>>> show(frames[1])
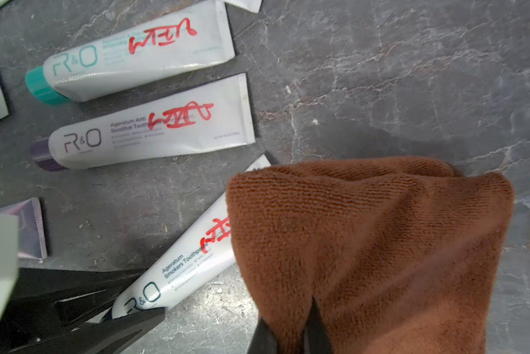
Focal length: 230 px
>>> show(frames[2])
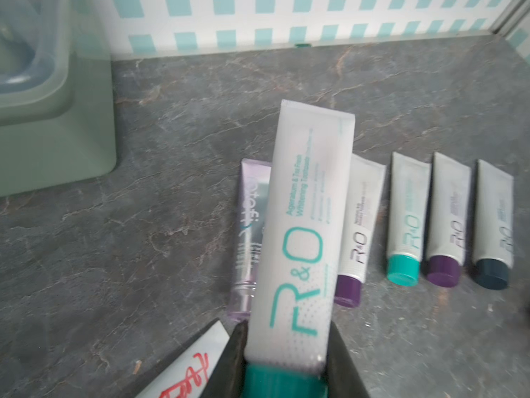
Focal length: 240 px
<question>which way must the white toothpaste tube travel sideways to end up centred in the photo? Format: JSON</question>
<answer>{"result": "left"}</answer>
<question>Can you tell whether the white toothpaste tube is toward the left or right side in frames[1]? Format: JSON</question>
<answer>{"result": "left"}</answer>
